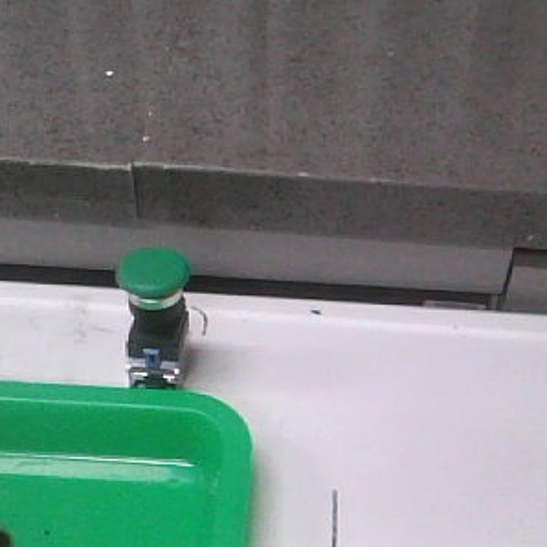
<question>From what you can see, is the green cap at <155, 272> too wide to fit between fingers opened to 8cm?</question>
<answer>No.</answer>
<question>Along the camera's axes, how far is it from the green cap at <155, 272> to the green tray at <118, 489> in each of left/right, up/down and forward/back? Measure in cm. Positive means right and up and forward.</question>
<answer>(-1.6, -10.8, -1.7)</answer>
